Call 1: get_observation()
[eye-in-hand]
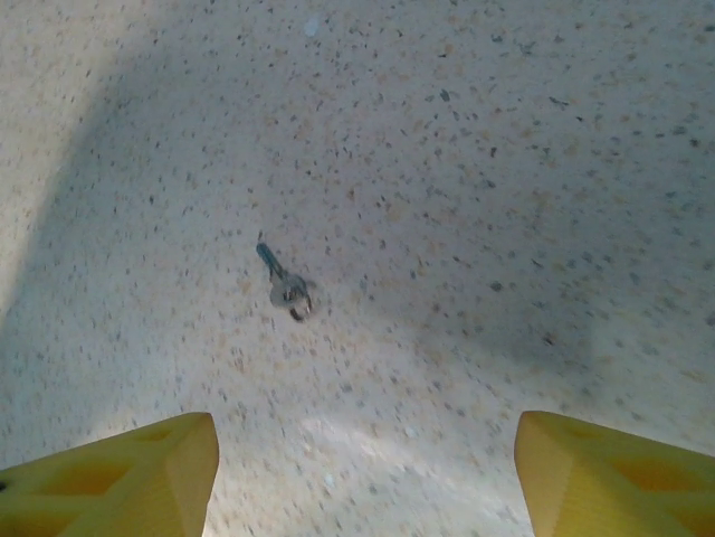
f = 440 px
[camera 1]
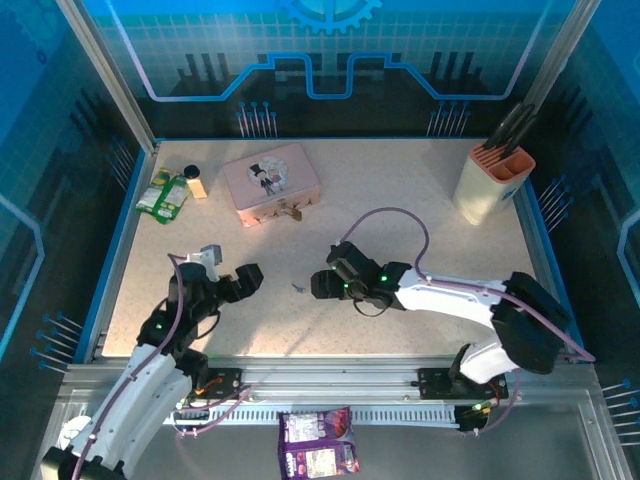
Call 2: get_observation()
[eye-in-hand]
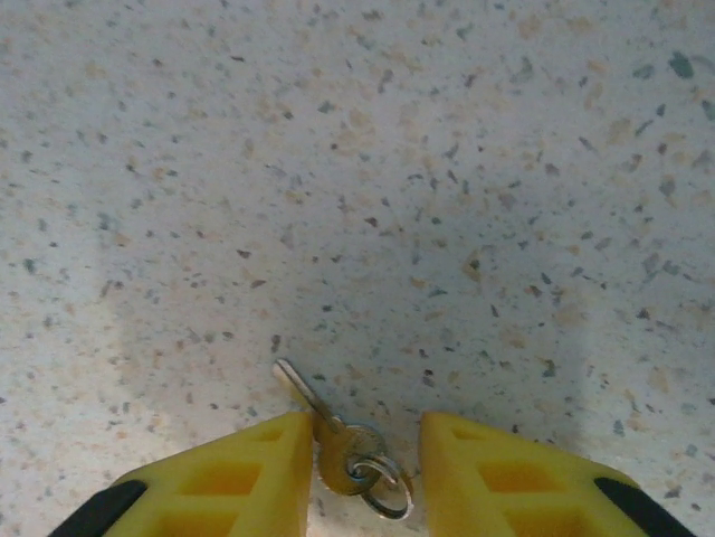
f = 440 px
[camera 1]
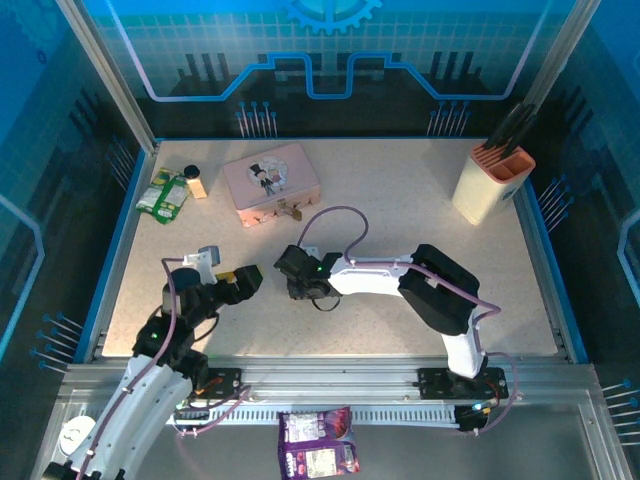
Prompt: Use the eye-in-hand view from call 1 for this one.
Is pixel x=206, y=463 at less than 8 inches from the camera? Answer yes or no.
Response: yes

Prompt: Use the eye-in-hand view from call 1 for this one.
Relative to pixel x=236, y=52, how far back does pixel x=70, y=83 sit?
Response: Looks like 2.0 inches.

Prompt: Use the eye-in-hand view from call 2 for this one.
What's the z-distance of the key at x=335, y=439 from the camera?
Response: Looks like 3.8 inches.

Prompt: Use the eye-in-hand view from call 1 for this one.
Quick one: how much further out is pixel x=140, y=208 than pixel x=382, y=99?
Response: By about 2.1 inches.

